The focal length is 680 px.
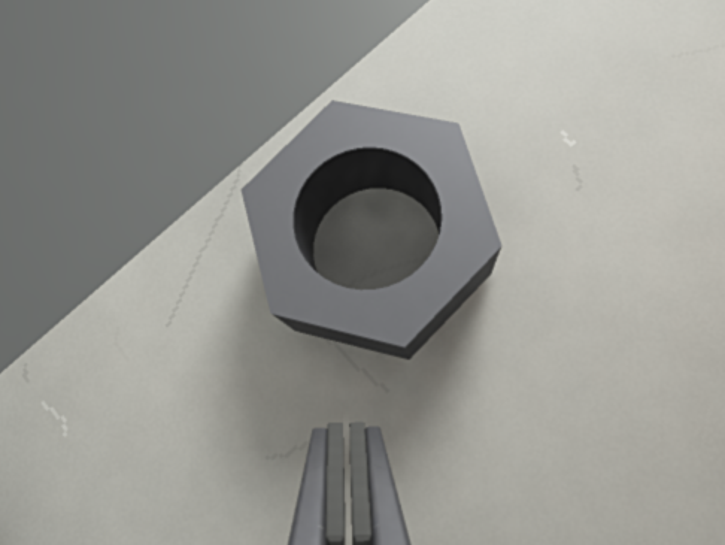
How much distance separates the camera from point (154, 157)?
142mm

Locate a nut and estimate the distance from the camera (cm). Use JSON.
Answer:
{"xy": [342, 170], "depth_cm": 12.1}

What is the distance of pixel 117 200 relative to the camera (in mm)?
141

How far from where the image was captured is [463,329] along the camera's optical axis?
4.95 inches

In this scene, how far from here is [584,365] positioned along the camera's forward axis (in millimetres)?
122

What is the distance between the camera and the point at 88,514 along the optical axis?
4.92 inches

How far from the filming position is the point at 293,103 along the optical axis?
14.2cm

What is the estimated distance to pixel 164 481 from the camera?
0.410ft

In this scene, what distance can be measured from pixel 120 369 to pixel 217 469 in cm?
2.7

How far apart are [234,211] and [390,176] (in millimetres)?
33

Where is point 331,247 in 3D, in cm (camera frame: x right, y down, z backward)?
(-0.6, -0.5, -13.2)

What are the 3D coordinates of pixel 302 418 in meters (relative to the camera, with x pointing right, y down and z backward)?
(-0.011, 0.027, -0.125)

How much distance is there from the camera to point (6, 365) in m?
0.135

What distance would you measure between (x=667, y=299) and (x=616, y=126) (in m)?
0.034
